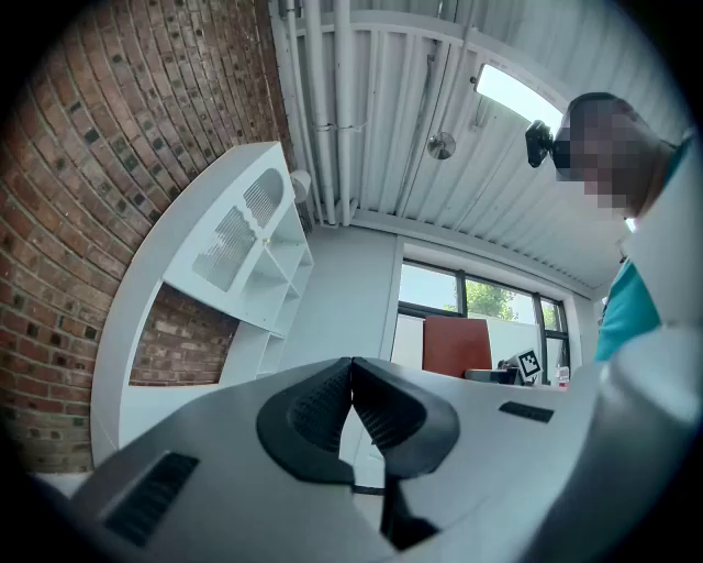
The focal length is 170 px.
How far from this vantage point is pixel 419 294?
79.46 inches

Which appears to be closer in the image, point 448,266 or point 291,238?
point 291,238

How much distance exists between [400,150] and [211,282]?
171.9 cm

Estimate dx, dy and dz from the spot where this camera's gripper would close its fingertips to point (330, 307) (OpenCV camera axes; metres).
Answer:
(-0.197, 0.215, 1.466)

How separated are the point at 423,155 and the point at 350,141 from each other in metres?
0.729

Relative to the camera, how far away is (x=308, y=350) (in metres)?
1.398

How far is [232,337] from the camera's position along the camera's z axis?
37.53 inches

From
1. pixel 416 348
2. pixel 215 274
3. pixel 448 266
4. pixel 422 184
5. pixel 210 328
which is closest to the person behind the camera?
pixel 215 274

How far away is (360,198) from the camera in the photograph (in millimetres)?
1874

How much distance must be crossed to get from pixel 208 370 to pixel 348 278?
140.4cm

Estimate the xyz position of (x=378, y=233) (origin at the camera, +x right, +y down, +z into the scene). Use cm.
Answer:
(35.7, -57.1, 200.3)

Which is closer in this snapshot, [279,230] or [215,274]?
[215,274]

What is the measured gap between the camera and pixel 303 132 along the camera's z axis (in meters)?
0.958

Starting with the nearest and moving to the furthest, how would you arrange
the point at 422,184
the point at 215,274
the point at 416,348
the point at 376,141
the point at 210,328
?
the point at 215,274 → the point at 210,328 → the point at 376,141 → the point at 422,184 → the point at 416,348

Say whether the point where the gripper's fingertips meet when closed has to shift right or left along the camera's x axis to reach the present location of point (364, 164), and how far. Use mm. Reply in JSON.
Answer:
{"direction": "right", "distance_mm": 137}

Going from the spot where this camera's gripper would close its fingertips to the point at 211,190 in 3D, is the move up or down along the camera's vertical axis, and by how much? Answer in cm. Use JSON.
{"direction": "up", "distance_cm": 33.1}

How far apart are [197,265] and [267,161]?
0.453 meters

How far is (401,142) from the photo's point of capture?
1197mm

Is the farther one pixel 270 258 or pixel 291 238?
pixel 291 238

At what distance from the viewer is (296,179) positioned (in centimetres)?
94.3

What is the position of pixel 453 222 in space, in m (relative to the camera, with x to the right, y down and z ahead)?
(1.305, -0.719, 1.836)

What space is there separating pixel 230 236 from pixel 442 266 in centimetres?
238.9

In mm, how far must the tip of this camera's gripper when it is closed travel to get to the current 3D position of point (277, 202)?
769

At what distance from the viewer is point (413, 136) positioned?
3.705 feet

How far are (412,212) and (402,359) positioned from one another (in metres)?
1.742

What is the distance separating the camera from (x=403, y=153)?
1289 millimetres

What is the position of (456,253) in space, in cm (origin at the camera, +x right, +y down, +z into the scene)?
(136.9, -33.5, 190.1)
